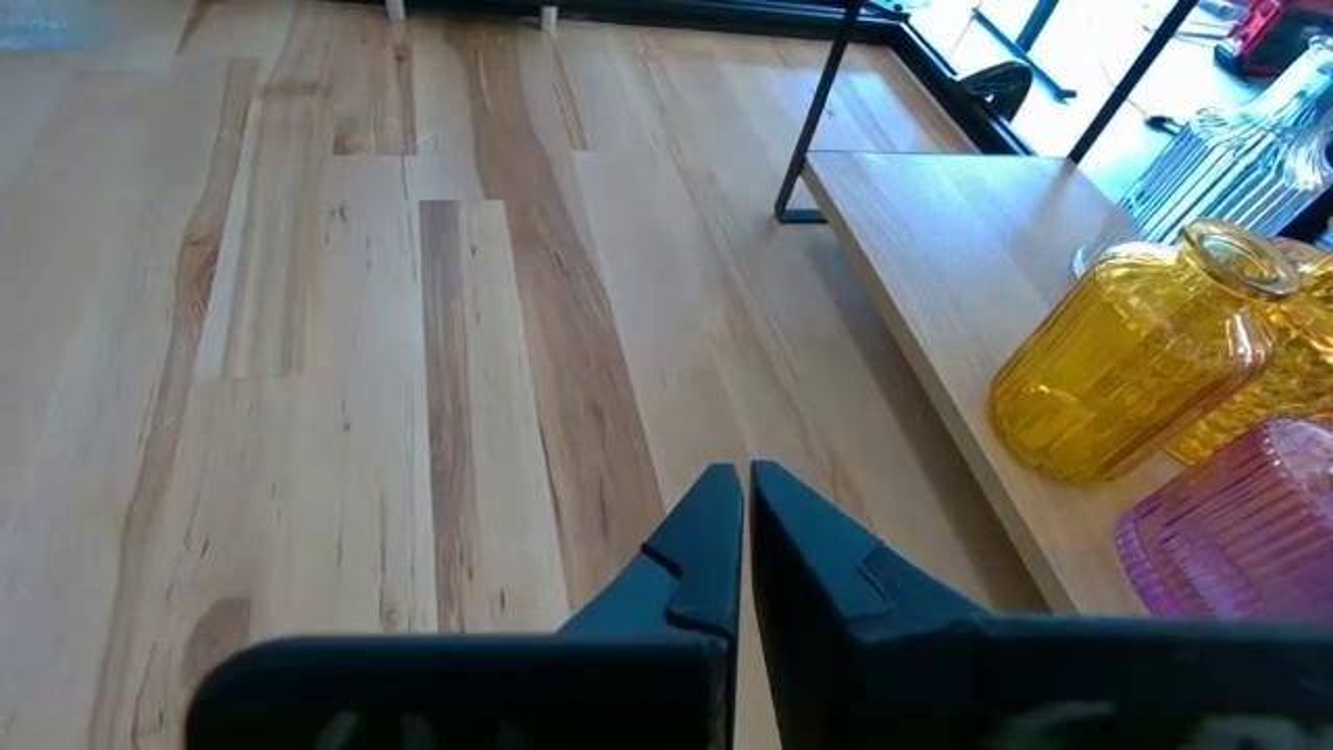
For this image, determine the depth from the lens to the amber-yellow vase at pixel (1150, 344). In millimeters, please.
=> 217 millimeters from the camera.
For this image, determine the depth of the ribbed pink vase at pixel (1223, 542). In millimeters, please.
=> 213 millimeters from the camera.
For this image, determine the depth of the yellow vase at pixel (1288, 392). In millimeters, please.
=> 245 millimeters from the camera.
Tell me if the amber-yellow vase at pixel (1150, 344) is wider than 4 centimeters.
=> Yes.
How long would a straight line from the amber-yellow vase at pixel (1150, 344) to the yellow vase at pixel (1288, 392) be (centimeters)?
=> Estimated: 7.7 centimeters.
